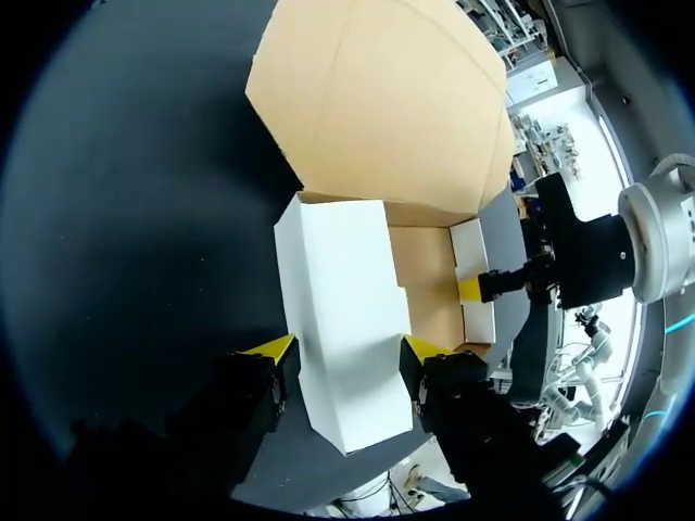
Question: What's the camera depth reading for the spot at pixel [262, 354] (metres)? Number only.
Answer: 0.087

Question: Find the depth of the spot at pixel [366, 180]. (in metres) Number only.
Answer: 0.125

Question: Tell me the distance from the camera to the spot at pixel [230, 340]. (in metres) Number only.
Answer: 0.109

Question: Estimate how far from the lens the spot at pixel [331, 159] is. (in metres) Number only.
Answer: 0.107

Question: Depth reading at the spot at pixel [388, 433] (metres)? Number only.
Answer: 0.100

